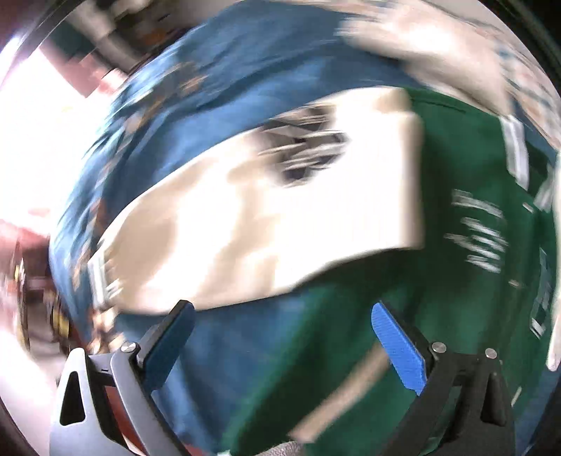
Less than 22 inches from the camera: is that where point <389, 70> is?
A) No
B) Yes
B) Yes
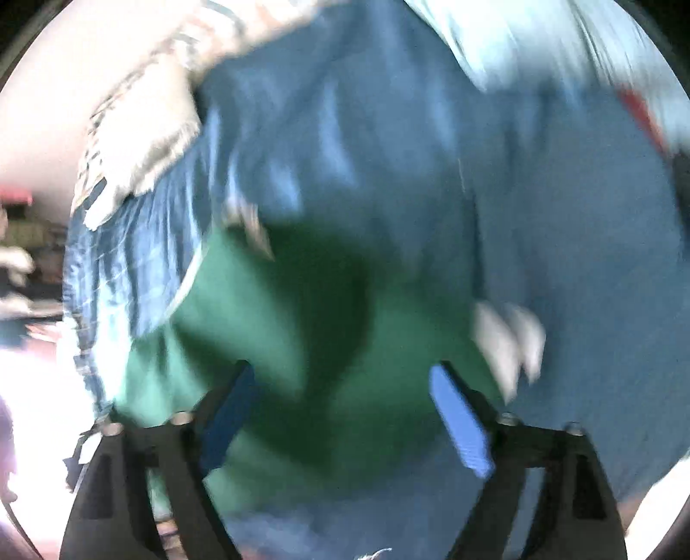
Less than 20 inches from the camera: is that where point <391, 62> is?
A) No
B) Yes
B) Yes
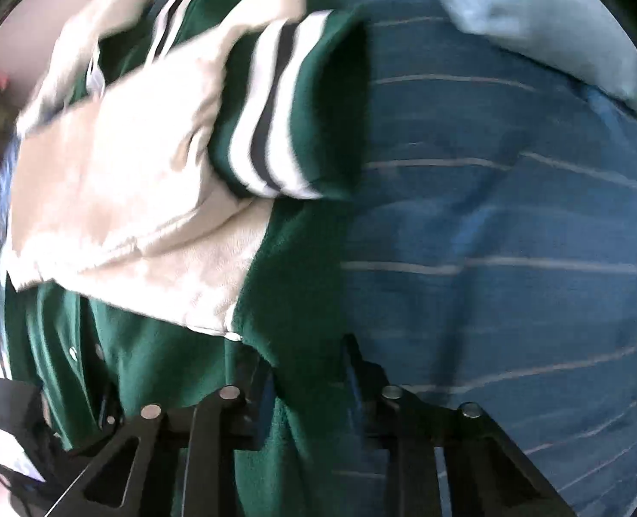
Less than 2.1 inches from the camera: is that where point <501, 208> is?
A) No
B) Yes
A) No
